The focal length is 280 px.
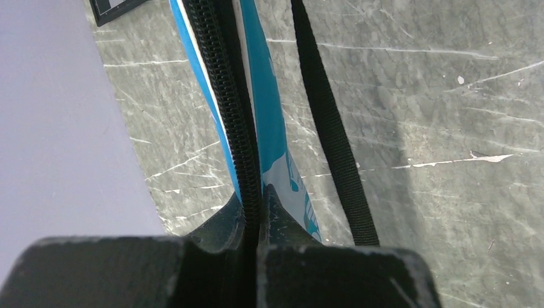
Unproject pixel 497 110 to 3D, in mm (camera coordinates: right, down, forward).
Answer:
(222, -45, 269)

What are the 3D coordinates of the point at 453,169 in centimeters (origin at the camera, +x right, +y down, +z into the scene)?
(20.0, 1.5, 30.2)

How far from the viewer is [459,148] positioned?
294mm

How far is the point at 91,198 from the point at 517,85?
0.631 m

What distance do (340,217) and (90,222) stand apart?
1.446ft

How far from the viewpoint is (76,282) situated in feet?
0.102

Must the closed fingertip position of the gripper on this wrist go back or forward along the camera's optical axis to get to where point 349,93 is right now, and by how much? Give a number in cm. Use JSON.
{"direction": "forward", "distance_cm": 18.4}

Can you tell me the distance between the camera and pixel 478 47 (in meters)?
0.262

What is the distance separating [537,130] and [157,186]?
588 mm

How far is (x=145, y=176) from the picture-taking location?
583 millimetres

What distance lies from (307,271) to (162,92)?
0.510m

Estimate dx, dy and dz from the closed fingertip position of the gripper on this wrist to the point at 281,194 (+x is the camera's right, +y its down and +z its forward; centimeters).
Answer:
(1.2, 0.4, 0.4)

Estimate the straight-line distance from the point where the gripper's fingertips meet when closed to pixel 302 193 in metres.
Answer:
0.056

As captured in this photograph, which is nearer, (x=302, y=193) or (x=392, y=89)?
(x=302, y=193)

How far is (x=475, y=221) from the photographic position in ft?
1.005

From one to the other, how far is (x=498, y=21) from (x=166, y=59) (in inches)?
17.25

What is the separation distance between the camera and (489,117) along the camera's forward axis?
0.274 m

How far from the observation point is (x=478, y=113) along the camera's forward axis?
277mm

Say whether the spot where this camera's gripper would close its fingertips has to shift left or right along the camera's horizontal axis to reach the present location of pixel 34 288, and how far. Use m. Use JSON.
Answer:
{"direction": "left", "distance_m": 0.020}

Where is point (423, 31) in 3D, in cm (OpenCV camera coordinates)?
(15.5, -12.7, 27.9)

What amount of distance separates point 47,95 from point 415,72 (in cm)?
56.4

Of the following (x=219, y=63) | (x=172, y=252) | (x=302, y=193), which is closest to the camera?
(x=172, y=252)

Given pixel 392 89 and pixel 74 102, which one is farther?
pixel 74 102

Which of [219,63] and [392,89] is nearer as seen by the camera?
[219,63]

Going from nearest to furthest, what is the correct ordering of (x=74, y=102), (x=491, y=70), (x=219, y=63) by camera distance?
(x=219, y=63) < (x=491, y=70) < (x=74, y=102)

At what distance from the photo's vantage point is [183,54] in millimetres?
439

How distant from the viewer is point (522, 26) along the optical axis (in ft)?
0.800
